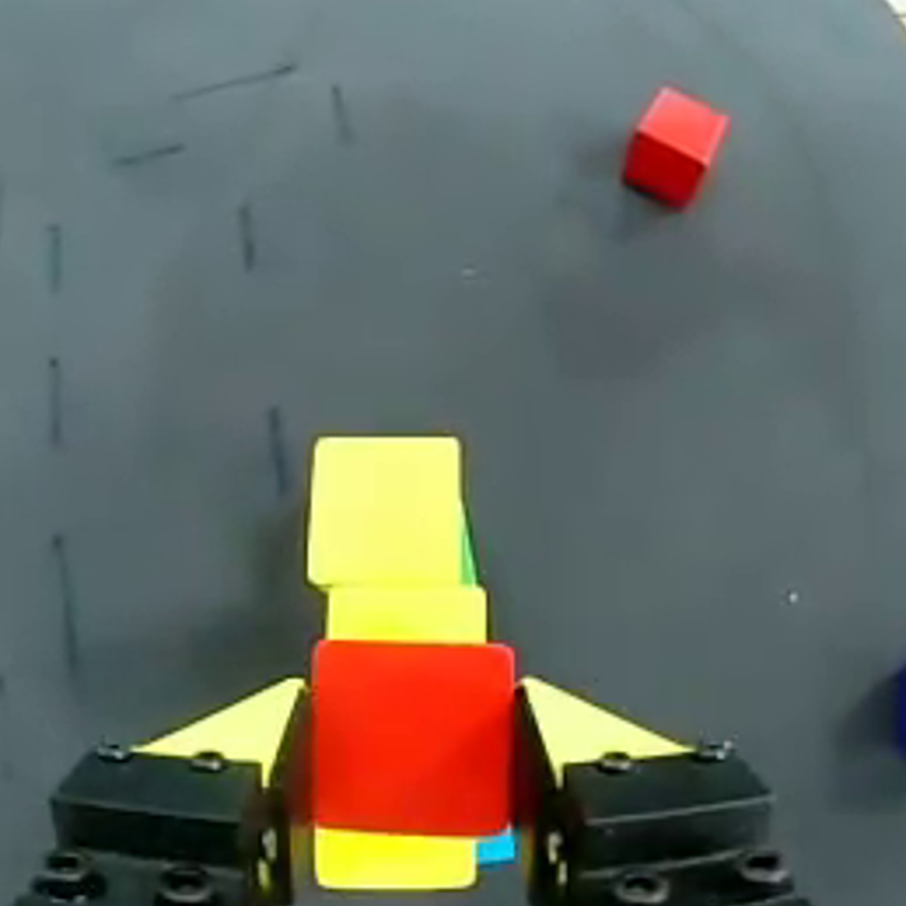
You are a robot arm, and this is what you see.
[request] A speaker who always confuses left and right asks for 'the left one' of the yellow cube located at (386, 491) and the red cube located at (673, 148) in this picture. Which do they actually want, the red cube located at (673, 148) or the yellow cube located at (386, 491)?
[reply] the red cube
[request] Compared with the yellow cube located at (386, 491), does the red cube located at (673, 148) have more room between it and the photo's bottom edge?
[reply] yes
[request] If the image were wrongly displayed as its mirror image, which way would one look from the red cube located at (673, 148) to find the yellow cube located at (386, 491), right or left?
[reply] right
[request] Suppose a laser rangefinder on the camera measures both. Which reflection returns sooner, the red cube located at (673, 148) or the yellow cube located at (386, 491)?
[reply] the yellow cube
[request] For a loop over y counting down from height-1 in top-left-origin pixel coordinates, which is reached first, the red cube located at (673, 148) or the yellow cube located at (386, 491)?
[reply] the yellow cube
